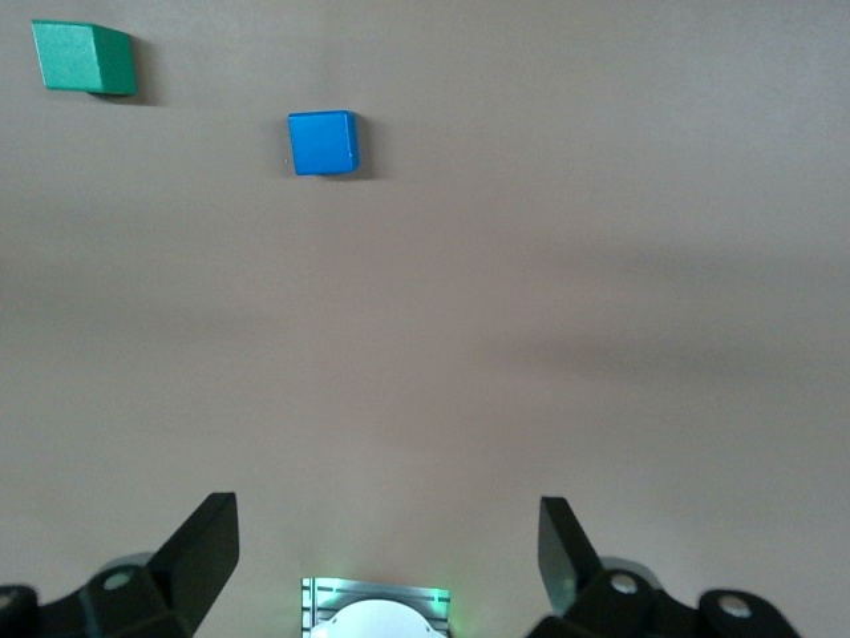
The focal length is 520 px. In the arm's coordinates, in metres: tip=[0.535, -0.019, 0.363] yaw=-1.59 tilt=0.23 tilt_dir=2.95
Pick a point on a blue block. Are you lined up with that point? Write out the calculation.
Blue block: at (323, 136)
Going straight down, the gripper lands at: (427, 257)
Gap right in the image ≈ -0.083 m
Gap up in the image ≈ 0.114 m
Image right, in the arm's axes = (cos(yaw), sin(yaw)) = (cos(-1.59), sin(-1.59)) = (-0.019, -1.000)
Image up, in the arm's axes = (-sin(yaw), cos(yaw)) = (1.000, -0.019)
Move = gap right * image right + gap up * image up = -0.083 * (-0.019, -1.000) + 0.114 * (1.000, -0.019) = (0.116, 0.081) m
Goal = tip + move = (0.535, -0.019) + (0.116, 0.081) = (0.651, 0.062) m
Distance to move = sqrt(0.116^2 + 0.081^2) = 0.141 m
Lined up (within 0.02 m)? 0.141 >= 0.02, so no
